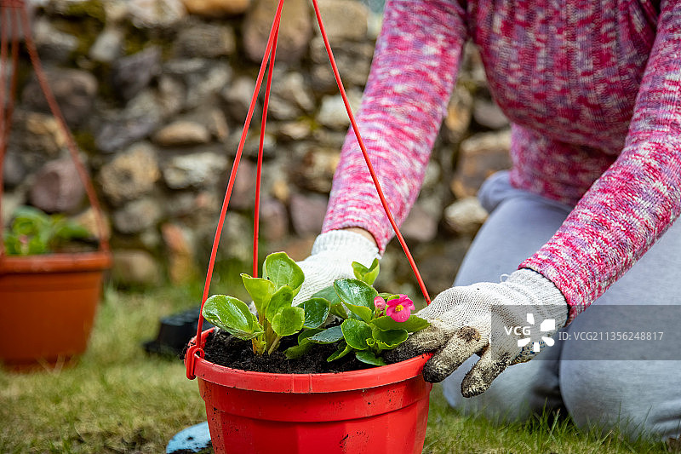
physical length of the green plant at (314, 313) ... 239 mm
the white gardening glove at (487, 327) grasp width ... 100 mm
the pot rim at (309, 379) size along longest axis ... 226 mm
